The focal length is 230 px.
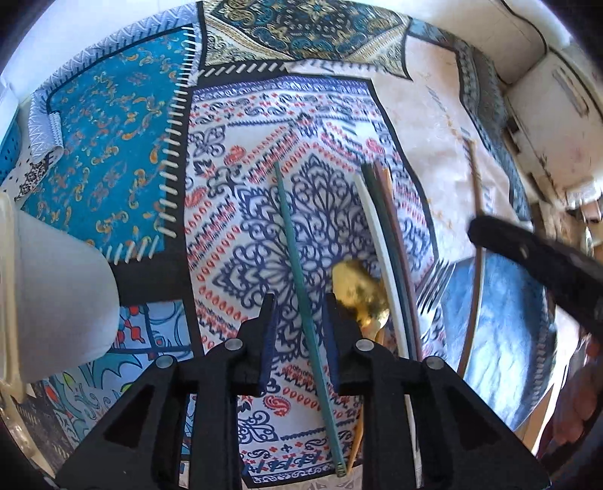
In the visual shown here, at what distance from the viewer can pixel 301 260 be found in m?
0.139

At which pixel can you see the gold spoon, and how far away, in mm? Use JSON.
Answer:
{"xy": [358, 290], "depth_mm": 137}

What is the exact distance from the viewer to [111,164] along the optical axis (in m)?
0.129

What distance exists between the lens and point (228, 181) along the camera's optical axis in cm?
14.0

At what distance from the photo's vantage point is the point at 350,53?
201 mm

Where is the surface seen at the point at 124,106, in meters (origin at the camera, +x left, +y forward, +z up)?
(0.167, 0.141, 0.129)

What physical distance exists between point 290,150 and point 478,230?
0.130 meters

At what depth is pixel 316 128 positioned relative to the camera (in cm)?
16.1

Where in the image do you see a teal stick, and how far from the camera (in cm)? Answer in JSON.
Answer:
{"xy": [297, 271], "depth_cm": 13.7}

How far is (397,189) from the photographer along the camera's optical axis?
6.28 inches

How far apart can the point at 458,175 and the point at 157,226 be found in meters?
0.257

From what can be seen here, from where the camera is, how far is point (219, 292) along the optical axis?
12.7 cm

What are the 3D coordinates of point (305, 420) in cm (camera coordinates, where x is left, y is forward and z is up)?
(-0.2, 11.6, -11.3)

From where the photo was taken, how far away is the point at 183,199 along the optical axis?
134 millimetres

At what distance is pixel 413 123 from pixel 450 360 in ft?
0.713

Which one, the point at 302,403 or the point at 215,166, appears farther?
the point at 215,166

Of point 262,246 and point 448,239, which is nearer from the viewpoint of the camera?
point 262,246

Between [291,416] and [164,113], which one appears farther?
[164,113]

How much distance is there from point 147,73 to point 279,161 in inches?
7.58
